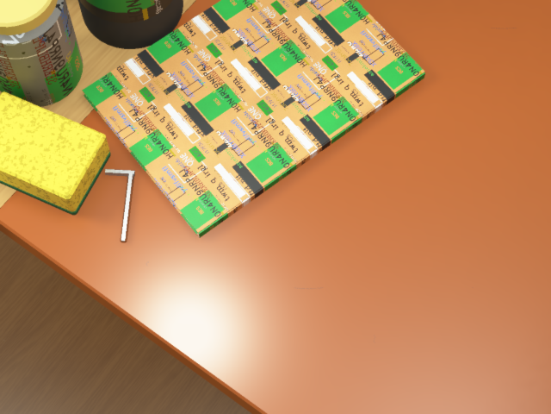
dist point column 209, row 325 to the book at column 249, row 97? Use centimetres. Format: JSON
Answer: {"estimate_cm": 19.4}
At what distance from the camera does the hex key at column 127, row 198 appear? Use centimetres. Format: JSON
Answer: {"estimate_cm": 85.6}
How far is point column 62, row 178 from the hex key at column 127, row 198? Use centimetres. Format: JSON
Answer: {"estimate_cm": 5.6}
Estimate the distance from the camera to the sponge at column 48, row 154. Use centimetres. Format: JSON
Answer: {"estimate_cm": 83.7}
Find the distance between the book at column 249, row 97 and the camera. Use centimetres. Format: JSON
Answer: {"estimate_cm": 88.7}
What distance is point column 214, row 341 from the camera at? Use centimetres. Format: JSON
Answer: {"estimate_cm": 81.6}
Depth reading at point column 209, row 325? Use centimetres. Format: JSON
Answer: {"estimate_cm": 82.1}
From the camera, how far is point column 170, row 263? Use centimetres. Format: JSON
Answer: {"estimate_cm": 84.0}
